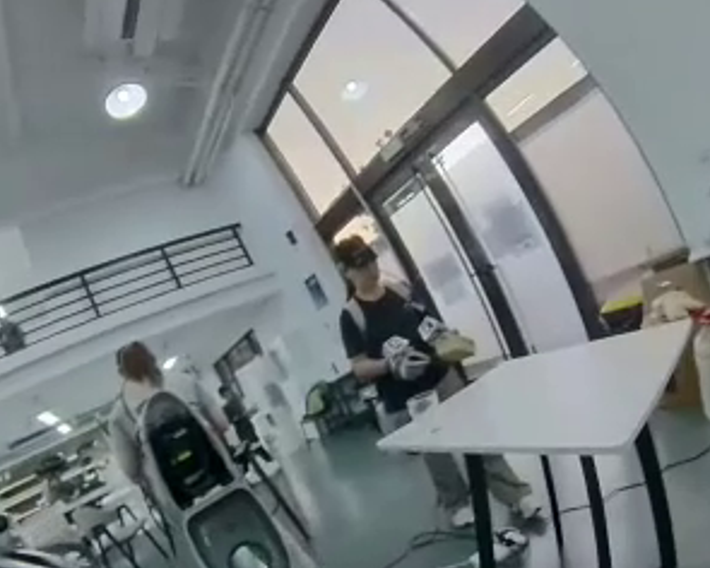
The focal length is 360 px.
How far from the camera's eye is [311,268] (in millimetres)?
5003

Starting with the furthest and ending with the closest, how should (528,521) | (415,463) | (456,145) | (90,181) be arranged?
(90,181)
(456,145)
(415,463)
(528,521)

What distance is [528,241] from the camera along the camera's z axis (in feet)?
11.483

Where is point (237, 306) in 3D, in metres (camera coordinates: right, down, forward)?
(-1.675, 0.280, 5.255)

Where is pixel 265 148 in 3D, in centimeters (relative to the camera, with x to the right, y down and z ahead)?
(-114.6, -197.9, 537.1)

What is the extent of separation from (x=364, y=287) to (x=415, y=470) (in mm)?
1642

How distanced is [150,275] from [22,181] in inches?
92.13

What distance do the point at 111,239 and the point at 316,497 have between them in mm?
4452

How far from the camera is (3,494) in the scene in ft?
8.483

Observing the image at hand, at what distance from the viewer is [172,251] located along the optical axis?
16.609 ft

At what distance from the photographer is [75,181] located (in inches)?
178.59

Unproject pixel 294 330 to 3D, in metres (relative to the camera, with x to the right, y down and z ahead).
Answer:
(-0.867, 0.675, 5.509)

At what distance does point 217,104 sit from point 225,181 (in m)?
1.349

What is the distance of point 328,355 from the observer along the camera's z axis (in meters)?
5.117

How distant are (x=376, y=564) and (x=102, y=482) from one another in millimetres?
3804

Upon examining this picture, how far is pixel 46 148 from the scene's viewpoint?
414.1 centimetres

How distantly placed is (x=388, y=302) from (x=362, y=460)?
2.192 meters

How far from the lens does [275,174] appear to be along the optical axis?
17.229ft

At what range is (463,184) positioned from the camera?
12.389 feet

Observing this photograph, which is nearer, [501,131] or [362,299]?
[362,299]

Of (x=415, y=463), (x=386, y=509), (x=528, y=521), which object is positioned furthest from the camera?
(x=415, y=463)

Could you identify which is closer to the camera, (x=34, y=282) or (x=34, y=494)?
(x=34, y=494)

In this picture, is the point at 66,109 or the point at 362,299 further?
the point at 66,109
